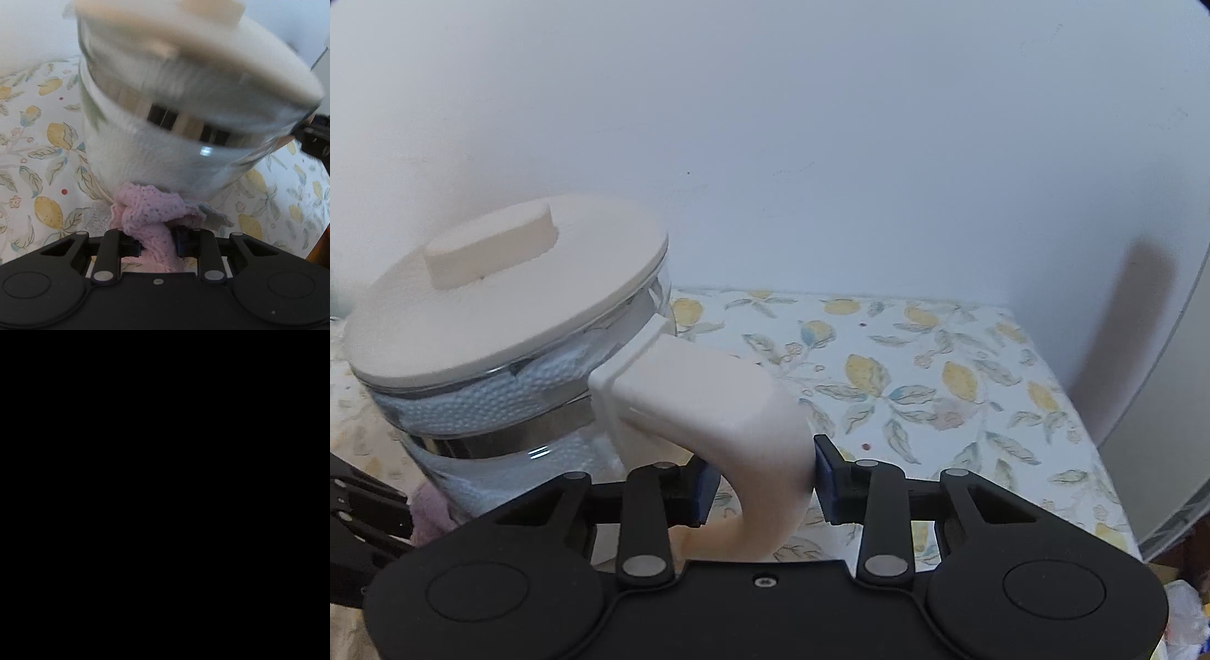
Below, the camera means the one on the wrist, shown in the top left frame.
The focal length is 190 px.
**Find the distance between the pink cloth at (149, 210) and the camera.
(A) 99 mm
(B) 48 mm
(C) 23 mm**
(A) 99 mm

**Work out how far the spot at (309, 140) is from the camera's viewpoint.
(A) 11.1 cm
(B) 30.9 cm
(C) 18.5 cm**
(A) 11.1 cm

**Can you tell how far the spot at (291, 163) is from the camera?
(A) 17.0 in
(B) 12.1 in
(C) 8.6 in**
(B) 12.1 in

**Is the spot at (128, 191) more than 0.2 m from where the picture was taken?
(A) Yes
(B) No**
(B) No

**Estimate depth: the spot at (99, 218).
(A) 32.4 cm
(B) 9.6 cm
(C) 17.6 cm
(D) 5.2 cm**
(C) 17.6 cm

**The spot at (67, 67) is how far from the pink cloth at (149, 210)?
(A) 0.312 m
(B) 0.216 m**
(A) 0.312 m

